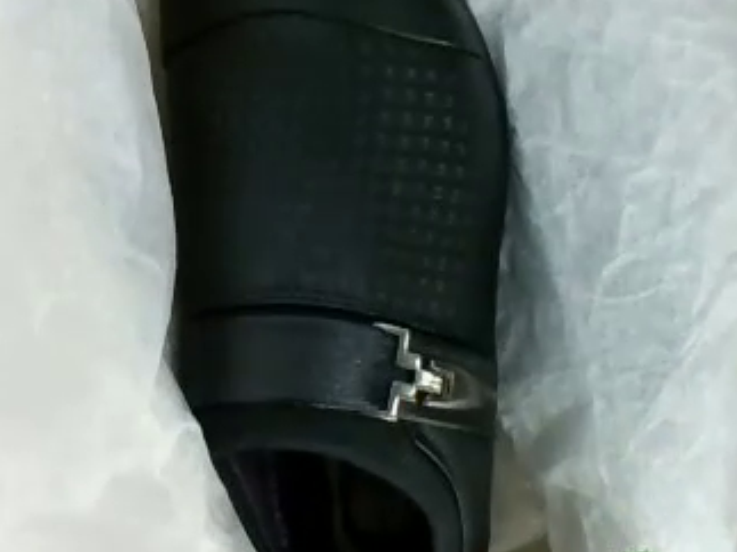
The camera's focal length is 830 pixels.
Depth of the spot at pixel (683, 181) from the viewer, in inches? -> It's roughly 9 in from the lens.
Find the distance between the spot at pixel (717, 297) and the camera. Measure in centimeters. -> The camera is 22 cm from the spot at pixel (717, 297).
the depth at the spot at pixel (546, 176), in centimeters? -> That's 23 cm.
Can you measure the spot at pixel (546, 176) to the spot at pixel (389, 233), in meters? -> Best guess: 0.05 m.
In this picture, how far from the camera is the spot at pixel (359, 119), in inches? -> I'd estimate 8 in.
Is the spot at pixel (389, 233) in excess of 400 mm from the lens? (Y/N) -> N.
